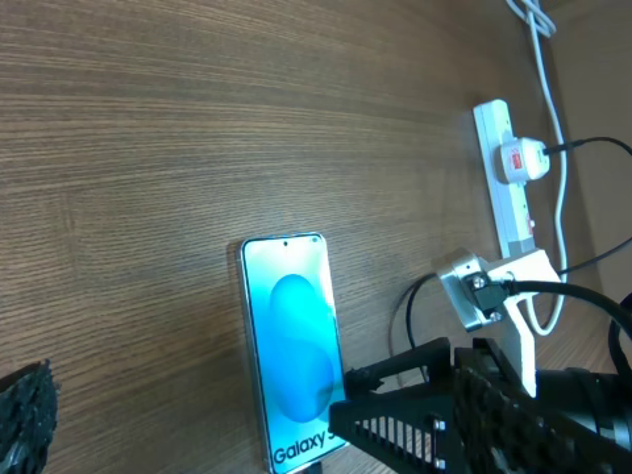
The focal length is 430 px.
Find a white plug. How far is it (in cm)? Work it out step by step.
Location: (527, 165)
Endpoints: (502, 160), (548, 160)
Span in pixels = 548 - 502 = 46 px
Real span ≈ 5.4 cm
Distance = focal length * real span / span in pixels = 430 * 5.4 / 46 = 50.5 cm
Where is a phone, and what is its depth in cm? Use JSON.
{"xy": [290, 304], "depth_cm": 27.7}
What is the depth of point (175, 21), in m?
0.264
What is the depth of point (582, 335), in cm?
66.5
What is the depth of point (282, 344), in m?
0.268
